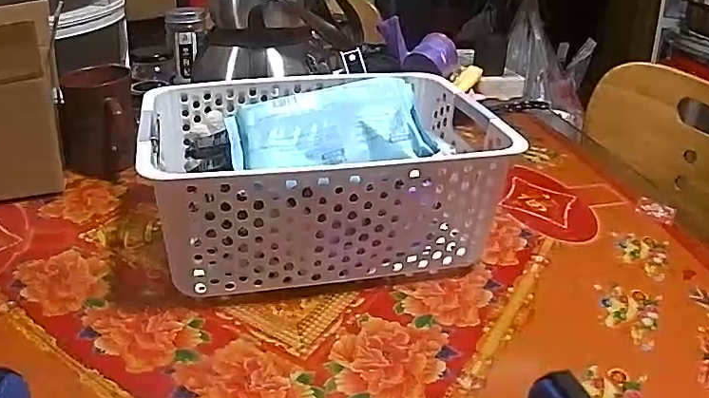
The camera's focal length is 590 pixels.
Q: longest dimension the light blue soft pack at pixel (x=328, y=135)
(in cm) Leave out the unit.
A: 15.0
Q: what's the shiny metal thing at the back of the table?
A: it looks like a stainless steel kettle.
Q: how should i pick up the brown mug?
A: by its handle, keeping it upright
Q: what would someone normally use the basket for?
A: it's for holding and carrying small items together.
